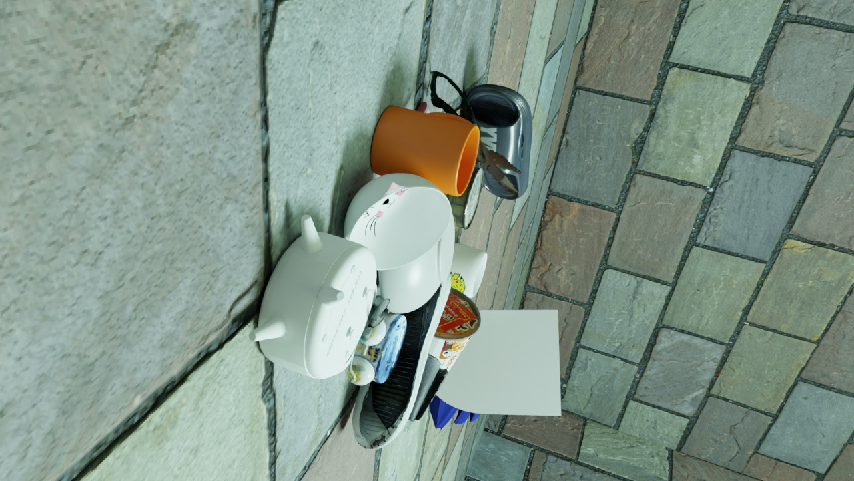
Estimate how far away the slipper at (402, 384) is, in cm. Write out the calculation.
Opposite edges: (441, 282), (387, 444)
Actual span parallel to the image plane ≈ 23.3 cm
Span in the image = √((441 - 387)² + (444 - 282)²) = 171 px
Focal length ≈ 610 px
Distance from the camera = focal length · actual span / span in the image = 610 · 23.3 / 171 = 83.1 cm
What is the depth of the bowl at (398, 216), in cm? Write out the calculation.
Opposite edges: (446, 196), (377, 268)
Actual span parallel to the image plane ≈ 10.4 cm
Span in the image = √((446 - 377)² + (268 - 196)²) = 100 px
Distance from the camera = focal length · actual span / span in the image = 610 · 10.4 / 100 = 63.4 cm
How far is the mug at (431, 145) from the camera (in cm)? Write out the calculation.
Opposite edges: (373, 132), (476, 161)
Actual span parallel to the image plane ≈ 11.7 cm
Span in the image = √((476 - 373)² + (161 - 132)²) = 107 px
Distance from the camera = focal length · actual span / span in the image = 610 · 11.7 / 107 = 66.7 cm
